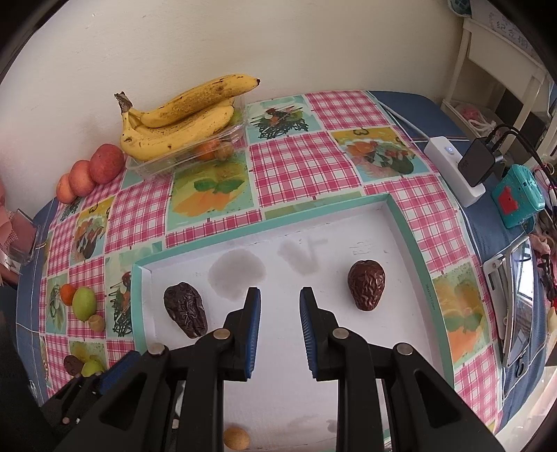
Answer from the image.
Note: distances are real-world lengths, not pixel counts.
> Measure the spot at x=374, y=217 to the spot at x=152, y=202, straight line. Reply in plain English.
The spot at x=374, y=217 and the spot at x=152, y=202 sit about 290mm from each other.
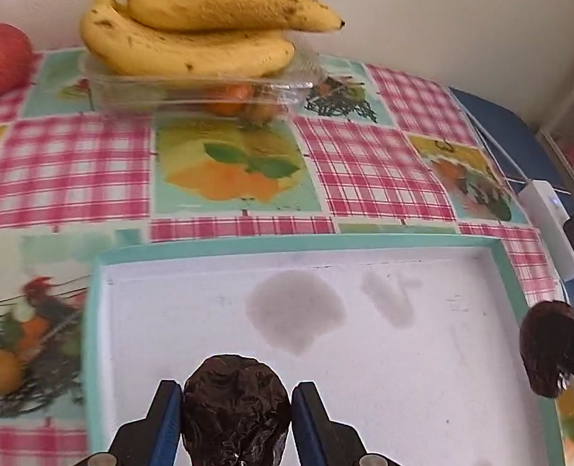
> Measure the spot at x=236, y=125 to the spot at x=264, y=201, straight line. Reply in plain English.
The spot at x=236, y=125 and the spot at x=264, y=201 sit about 85mm from each other.
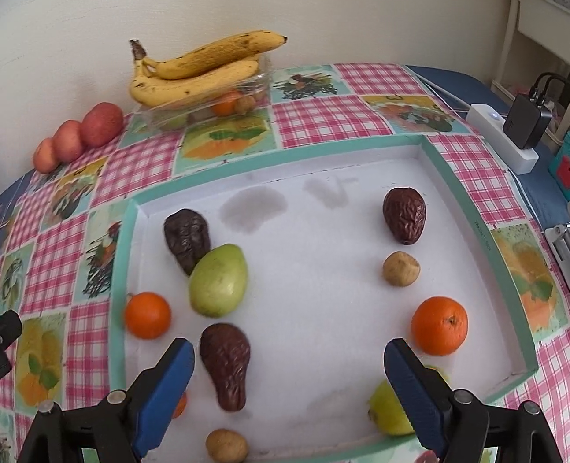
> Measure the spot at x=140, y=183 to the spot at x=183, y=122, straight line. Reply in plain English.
The spot at x=140, y=183 and the spot at x=183, y=122 sit about 106mm from each other.
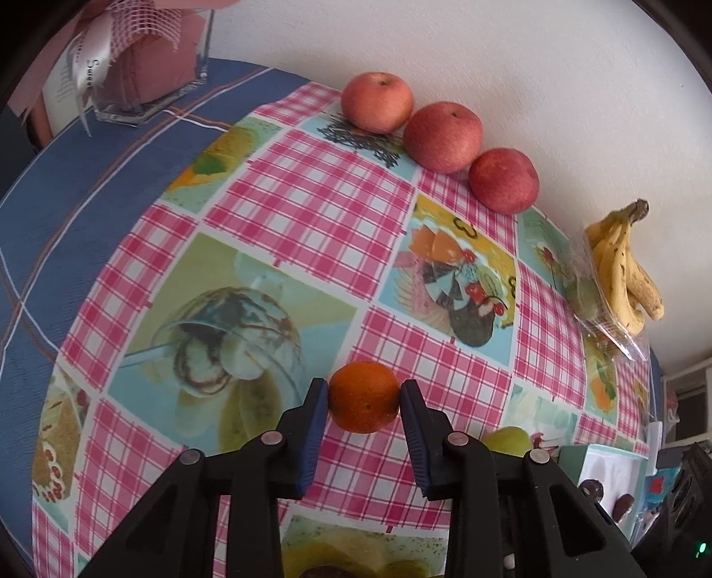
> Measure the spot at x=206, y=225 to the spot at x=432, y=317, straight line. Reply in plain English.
The spot at x=206, y=225 and the spot at x=432, y=317 sit about 159mm from each other.
